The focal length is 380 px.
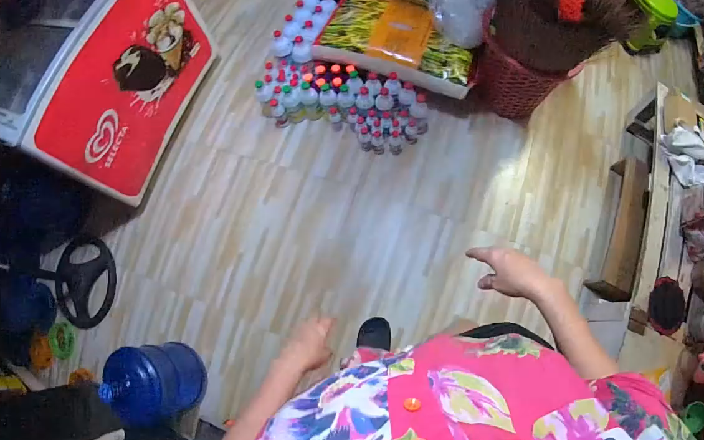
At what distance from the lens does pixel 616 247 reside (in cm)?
115.9

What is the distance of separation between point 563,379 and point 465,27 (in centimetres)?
126.2

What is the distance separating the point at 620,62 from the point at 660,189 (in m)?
0.87

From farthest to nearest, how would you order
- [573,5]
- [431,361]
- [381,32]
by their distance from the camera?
[381,32], [573,5], [431,361]

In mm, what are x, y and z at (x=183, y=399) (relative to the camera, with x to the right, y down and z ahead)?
(-604, 601, 1131)

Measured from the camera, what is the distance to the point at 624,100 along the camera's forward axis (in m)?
1.42

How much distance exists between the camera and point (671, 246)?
3.124 ft

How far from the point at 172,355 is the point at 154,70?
100.6 cm

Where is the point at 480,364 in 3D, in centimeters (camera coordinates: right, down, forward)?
(10.6, 11.8, 28.8)

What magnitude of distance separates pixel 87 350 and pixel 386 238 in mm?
1401

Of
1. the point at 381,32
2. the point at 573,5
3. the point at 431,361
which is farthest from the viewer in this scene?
the point at 381,32

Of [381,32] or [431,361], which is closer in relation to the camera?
[431,361]

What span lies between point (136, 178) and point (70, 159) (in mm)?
339

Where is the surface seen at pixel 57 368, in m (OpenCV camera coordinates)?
(-1.386, 0.614, 1.271)

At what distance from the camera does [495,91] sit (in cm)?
132.6

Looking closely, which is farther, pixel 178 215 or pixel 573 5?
pixel 178 215

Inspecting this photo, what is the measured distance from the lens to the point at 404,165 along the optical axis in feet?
4.62

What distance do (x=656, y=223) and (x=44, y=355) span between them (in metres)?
2.55

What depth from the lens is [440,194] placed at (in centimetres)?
137.9

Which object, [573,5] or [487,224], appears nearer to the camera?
[573,5]

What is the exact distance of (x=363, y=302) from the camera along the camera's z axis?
129.8 cm

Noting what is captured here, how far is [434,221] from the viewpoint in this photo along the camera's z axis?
1354 millimetres

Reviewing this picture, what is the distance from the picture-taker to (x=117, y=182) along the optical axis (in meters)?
1.21
